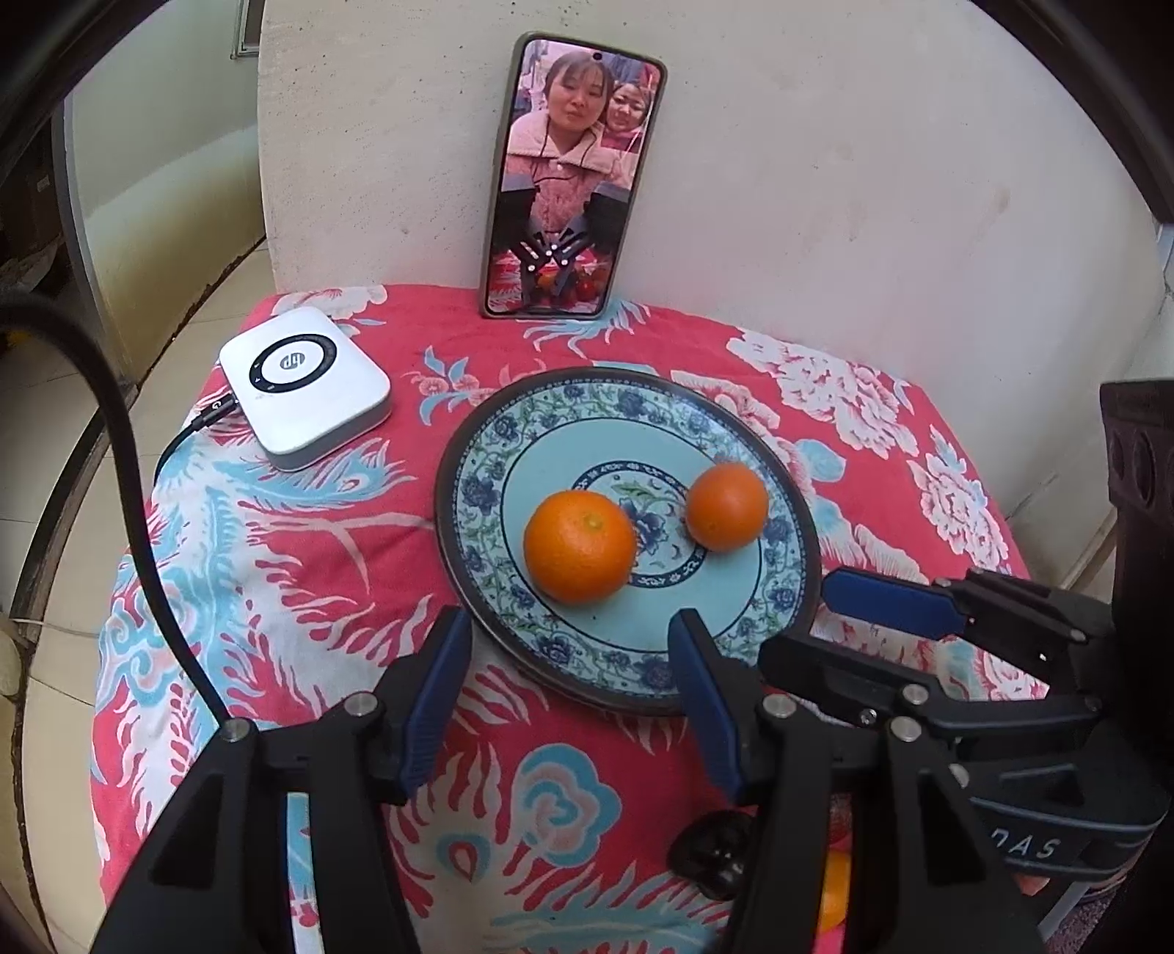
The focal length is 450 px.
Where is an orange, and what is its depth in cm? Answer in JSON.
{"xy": [580, 541], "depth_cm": 12.6}
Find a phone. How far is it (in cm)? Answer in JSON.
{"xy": [572, 124], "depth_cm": 15.8}
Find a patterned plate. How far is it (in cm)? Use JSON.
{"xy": [625, 435], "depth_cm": 18.6}
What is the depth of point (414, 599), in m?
0.13
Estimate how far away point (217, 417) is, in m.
0.15
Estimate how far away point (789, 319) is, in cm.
28.2
